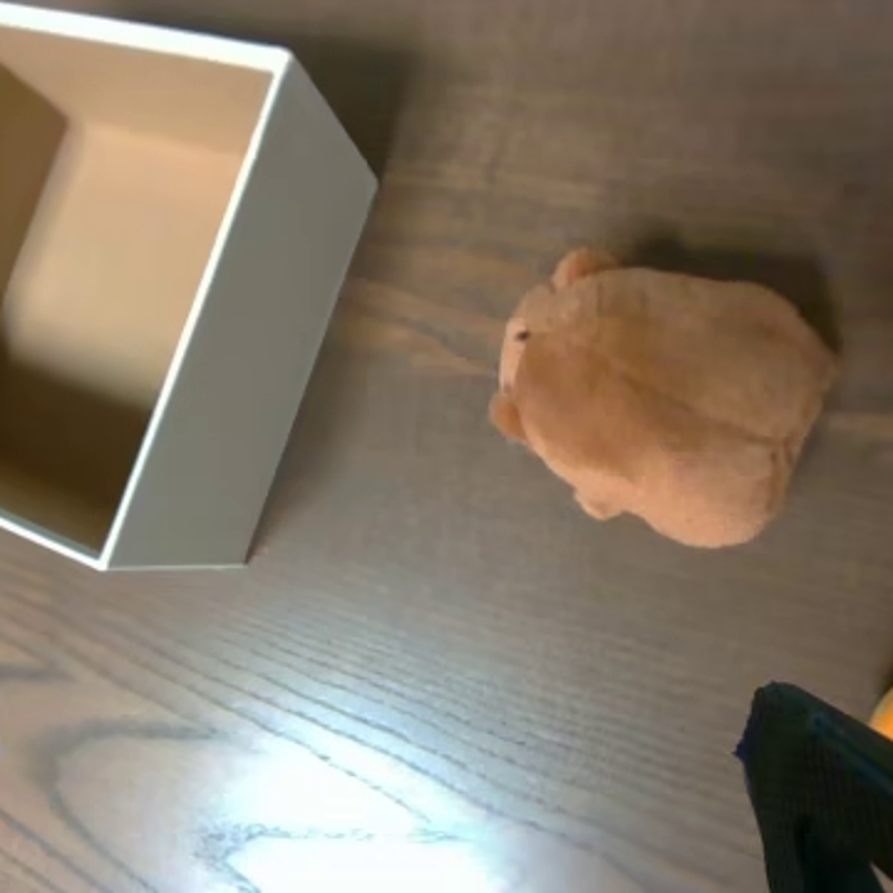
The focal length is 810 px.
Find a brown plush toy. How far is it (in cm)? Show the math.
Pixel: (668, 368)
Opposite edges: (502, 351), (805, 438)
Span in pixels = √((805 − 502)² + (438 − 351)²) = 315 px
Actual span ≈ 9.8 cm
Depth = focal length × actual span / span in pixels = 810 × 9.8 / 315 = 25.2 cm
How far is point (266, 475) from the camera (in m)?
0.349
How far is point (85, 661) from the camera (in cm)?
37.6
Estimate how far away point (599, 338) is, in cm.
24.8
